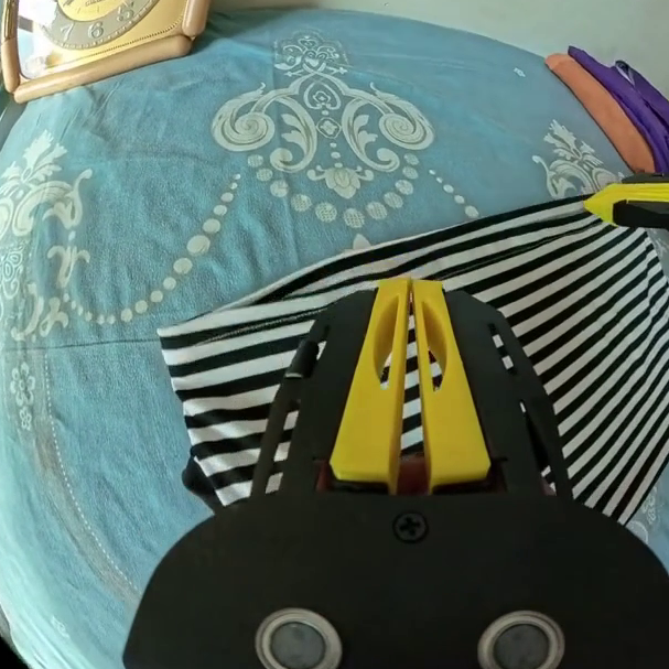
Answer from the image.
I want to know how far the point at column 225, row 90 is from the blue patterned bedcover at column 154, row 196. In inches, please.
It's about 8.1 in.
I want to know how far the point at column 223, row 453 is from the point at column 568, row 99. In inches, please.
It's about 37.5 in.
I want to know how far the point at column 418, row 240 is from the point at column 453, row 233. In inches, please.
It's about 1.8 in.
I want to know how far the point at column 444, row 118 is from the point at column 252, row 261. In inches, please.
It's about 14.6 in.
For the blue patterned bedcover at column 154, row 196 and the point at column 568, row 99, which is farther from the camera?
The point at column 568, row 99 is more distant.
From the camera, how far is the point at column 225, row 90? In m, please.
0.365 m or so.
